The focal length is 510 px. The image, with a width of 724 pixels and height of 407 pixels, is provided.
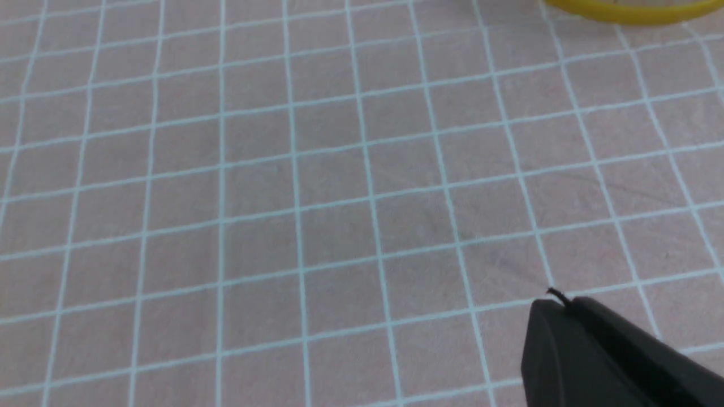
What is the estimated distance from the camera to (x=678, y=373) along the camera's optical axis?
0.270 feet

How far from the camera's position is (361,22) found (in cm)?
38.8

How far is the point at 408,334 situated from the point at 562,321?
19.5 cm

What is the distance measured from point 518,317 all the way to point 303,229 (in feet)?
0.45

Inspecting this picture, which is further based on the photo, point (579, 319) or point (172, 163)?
point (172, 163)

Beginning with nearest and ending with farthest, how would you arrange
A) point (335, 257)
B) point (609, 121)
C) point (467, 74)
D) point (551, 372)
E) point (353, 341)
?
point (551, 372) → point (353, 341) → point (335, 257) → point (609, 121) → point (467, 74)

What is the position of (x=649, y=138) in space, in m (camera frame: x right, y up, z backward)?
(0.184, 0.047, -0.333)

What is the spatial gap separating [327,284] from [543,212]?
14.0cm

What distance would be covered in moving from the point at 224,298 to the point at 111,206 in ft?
0.34

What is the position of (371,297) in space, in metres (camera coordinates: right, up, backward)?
(0.004, -0.052, -0.300)

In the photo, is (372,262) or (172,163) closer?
(372,262)

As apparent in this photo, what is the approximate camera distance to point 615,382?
80mm

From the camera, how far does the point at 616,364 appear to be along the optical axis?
0.09 meters

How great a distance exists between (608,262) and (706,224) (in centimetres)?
6.5

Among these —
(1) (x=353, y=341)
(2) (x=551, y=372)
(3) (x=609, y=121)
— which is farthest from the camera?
(3) (x=609, y=121)

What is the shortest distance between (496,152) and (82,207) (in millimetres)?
275

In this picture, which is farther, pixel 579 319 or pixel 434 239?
pixel 434 239

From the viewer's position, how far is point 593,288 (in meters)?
0.29

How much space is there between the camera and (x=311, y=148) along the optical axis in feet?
1.14

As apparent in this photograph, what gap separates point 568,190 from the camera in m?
0.32

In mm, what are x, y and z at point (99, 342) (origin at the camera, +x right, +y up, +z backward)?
(-154, -77, -298)

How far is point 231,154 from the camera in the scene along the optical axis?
1.143ft

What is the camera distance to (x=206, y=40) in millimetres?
392
